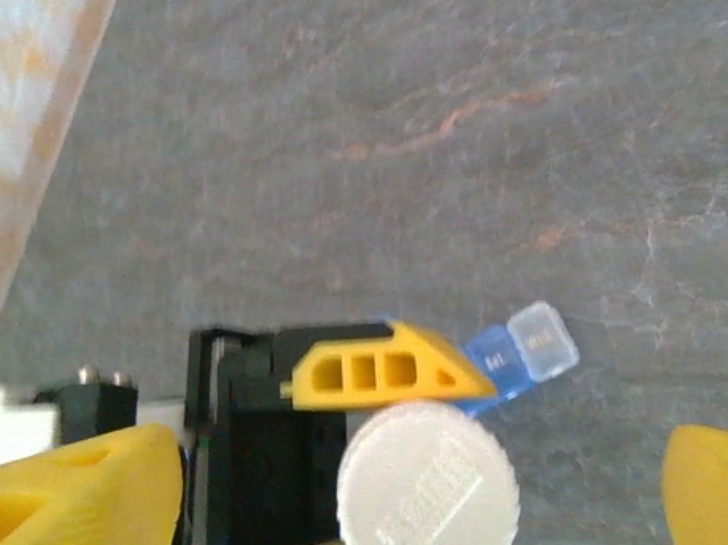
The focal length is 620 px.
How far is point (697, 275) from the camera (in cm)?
34.3
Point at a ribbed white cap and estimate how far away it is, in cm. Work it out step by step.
Location: (429, 493)
Edge pixels: (339, 503), (517, 503)
Size in pixels = 517 − 339 = 178 px
Actual size ≈ 4.0 cm
Depth = focal length × actual size / size in pixels = 620 × 4.0 / 178 = 13.9 cm
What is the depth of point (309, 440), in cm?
22.8
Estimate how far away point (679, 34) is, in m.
0.381
